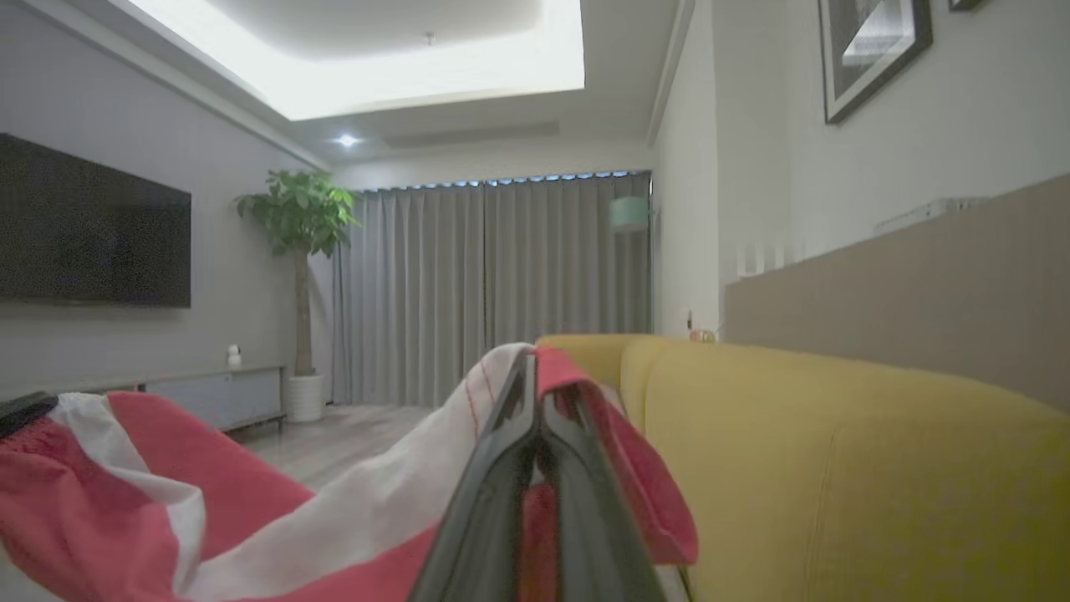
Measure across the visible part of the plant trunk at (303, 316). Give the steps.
Physical size ≈ 103.5 cm
Edge pixels: (302, 249), (304, 375)
Size in the image = √((304 − 302)² + (375 − 249)²) = 126 px
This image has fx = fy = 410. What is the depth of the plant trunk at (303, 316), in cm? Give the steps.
Depth = focal length × physical size / size in the image = 410 × 103.5 / 126 = 336.8 cm
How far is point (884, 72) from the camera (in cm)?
98.5
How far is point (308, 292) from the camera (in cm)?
336.8
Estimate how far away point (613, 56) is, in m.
2.557
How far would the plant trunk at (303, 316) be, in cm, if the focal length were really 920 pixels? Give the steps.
Depth = focal length × physical size / size in the image = 920 × 103.5 / 126 = 755.7 cm
